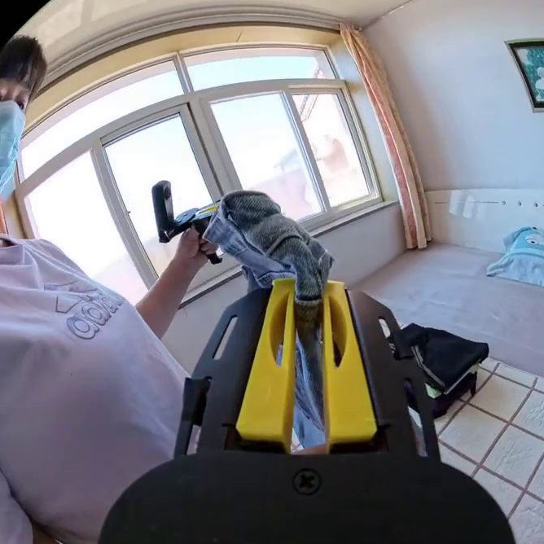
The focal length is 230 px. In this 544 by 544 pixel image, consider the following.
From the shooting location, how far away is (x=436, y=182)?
1.699 meters

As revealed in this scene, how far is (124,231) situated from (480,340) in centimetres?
205.8

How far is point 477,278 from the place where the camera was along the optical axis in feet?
3.692

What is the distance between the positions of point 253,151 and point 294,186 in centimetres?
40.7

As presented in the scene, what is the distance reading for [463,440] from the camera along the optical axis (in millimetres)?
400

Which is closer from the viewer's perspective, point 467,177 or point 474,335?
point 474,335

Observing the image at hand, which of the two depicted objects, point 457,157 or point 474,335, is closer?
point 474,335

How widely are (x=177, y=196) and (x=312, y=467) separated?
5.350 ft

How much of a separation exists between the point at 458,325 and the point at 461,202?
4.373 ft

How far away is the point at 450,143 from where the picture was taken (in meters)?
1.417

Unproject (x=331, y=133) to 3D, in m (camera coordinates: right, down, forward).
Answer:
(0.479, -1.281, 1.849)

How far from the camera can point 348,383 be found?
0.064m

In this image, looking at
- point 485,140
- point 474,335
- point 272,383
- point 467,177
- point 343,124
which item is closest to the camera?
point 272,383

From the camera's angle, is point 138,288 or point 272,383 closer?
point 272,383

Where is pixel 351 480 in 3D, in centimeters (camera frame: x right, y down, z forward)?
(1.6, 4.6, 3.5)

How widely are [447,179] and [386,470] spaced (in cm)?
234.8

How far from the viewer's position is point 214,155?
4.788ft

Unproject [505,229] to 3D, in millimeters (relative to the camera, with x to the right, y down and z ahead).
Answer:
(1821, -450, 1193)

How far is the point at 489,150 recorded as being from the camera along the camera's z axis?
44.49 inches

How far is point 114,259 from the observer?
132.7 centimetres

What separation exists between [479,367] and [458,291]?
678mm

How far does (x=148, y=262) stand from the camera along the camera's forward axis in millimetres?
1394

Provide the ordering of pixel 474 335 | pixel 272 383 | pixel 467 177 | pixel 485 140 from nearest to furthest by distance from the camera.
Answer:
pixel 272 383 → pixel 474 335 → pixel 485 140 → pixel 467 177
